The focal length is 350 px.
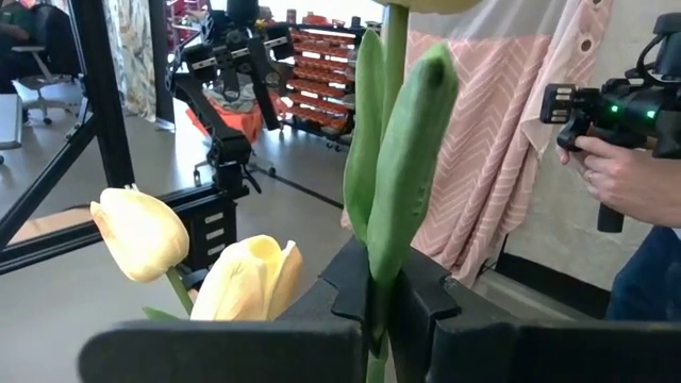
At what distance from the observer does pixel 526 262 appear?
75.06 inches

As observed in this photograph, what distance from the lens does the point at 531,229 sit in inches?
71.35

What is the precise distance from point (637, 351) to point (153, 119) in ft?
15.169

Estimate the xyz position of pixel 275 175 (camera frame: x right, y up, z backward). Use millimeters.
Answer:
(-599, 175, -3033)

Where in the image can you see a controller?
[635,110]

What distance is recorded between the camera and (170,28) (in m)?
3.517

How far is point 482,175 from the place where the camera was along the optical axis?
172.3cm

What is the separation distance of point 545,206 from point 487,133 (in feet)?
1.566

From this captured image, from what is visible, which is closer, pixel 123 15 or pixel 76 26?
pixel 76 26

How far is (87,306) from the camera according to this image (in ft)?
1.568

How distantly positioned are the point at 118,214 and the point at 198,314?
2.80 inches

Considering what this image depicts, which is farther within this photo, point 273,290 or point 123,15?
point 123,15

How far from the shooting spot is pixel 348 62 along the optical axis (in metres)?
3.637

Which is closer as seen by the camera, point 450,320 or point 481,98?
point 450,320

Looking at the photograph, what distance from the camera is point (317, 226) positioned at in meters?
2.356

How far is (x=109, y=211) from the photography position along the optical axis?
15.4 centimetres

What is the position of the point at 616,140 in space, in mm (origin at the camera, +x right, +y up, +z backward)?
(319, 63, -398)

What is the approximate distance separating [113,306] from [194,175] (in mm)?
2565
